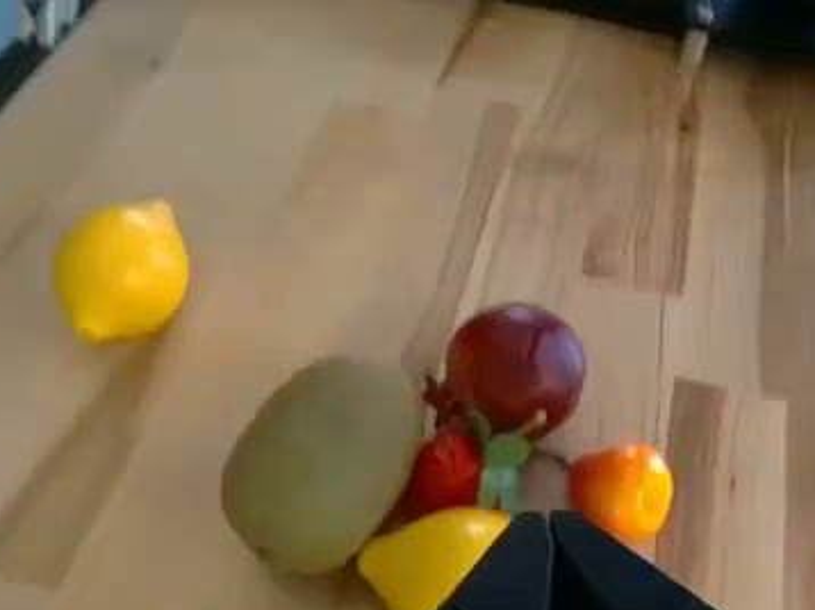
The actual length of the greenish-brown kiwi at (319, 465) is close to 2.6 inches.
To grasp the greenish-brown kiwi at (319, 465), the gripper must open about 1.9 inches.
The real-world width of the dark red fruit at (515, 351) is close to 1.8 inches.
